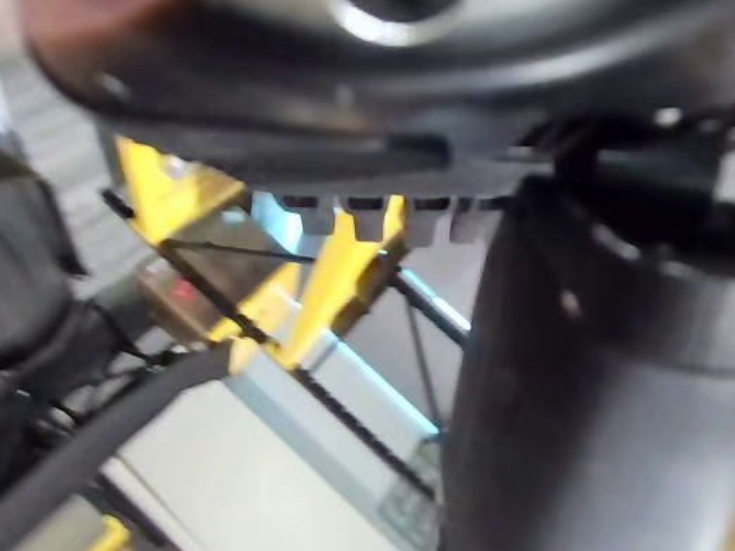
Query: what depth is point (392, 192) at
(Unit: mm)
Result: Depth: 81 mm.
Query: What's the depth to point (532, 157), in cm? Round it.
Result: 6 cm or so.
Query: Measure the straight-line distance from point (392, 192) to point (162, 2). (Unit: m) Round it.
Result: Around 0.05 m.
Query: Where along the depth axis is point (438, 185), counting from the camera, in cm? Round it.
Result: 8 cm or so.
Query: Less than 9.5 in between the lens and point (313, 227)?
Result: Yes
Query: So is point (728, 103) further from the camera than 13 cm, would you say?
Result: No
